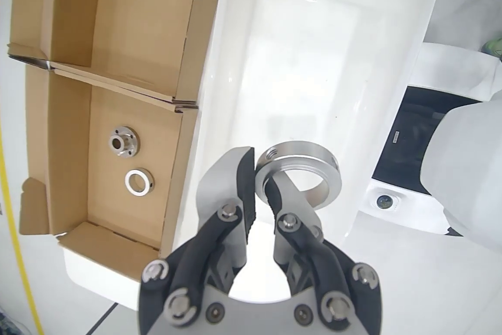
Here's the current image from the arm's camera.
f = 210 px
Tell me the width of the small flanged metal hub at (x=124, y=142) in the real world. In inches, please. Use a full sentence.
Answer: The real-world width of the small flanged metal hub at (x=124, y=142) is close to 1.9 in.
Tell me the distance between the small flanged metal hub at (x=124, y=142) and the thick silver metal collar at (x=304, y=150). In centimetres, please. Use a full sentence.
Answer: The real-world distance between the small flanged metal hub at (x=124, y=142) and the thick silver metal collar at (x=304, y=150) is approximately 34.2 cm.
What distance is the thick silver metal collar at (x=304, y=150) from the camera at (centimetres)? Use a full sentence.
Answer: In this image, the depth of the thick silver metal collar at (x=304, y=150) is roughly 11.7 cm.
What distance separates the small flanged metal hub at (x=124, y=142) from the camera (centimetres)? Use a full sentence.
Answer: From the viewpoint of this photo, the small flanged metal hub at (x=124, y=142) is 34.5 cm away.
